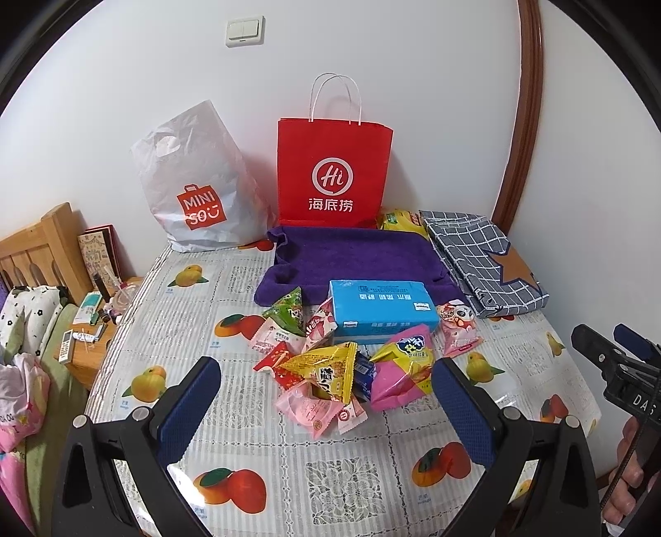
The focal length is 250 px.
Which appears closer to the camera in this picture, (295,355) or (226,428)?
(226,428)

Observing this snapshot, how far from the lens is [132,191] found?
1.759ft

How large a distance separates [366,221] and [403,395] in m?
0.40

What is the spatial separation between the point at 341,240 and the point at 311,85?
385 millimetres

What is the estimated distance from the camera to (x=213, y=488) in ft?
0.62

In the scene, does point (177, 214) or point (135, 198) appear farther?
point (135, 198)

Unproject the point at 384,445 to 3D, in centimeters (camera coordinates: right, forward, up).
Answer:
(6.7, 24.8, -18.4)

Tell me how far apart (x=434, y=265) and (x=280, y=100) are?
1.665 feet

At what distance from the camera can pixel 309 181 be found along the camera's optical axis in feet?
1.63

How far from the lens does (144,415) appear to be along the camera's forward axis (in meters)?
0.06

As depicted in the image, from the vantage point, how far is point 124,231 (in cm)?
60.6

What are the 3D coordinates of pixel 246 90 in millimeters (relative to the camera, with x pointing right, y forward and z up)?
(-186, 433, 454)

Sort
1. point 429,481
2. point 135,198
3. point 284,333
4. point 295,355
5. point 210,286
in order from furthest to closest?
point 135,198
point 210,286
point 284,333
point 295,355
point 429,481

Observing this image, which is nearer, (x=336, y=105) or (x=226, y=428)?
(x=226, y=428)

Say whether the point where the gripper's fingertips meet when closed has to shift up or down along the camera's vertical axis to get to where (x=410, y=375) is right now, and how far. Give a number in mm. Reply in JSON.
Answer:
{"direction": "down", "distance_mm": 66}

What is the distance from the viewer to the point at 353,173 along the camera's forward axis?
487 millimetres

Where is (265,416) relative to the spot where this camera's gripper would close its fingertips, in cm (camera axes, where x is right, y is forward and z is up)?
(-7.2, 13.5, -11.7)

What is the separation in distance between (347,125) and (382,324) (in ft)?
1.22

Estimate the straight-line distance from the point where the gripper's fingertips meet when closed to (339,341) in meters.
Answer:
0.23

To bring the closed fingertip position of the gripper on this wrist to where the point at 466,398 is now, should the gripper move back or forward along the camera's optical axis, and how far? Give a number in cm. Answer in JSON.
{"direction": "back", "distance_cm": 5.6}

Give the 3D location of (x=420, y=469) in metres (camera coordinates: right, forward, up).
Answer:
(0.108, 0.222, -0.210)

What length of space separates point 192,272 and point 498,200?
90.3 centimetres

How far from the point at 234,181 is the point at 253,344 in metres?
0.30

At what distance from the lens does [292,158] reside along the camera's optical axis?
1.499 ft

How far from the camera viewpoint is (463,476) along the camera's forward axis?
0.21 meters

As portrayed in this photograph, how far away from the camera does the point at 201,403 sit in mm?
83

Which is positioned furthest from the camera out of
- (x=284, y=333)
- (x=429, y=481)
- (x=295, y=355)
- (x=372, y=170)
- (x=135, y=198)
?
(x=135, y=198)
